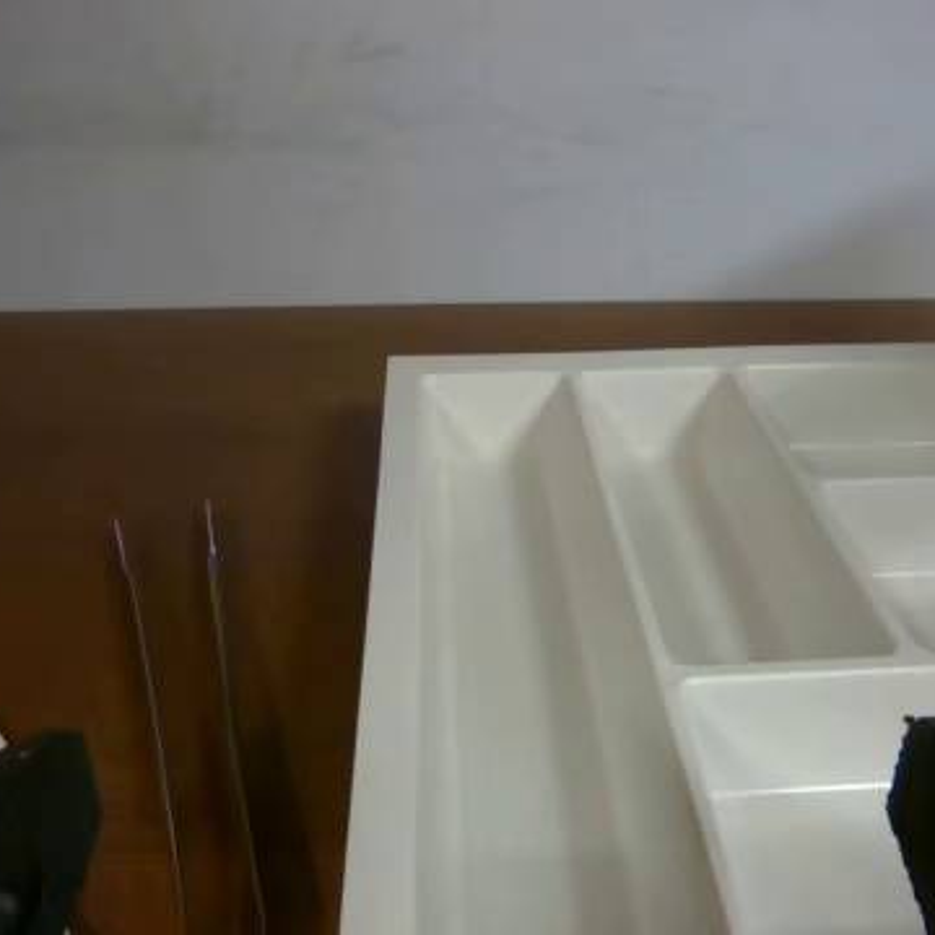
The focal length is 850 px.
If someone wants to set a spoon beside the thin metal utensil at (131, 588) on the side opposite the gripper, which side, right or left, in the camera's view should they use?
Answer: left
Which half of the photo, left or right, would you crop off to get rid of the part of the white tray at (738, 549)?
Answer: right
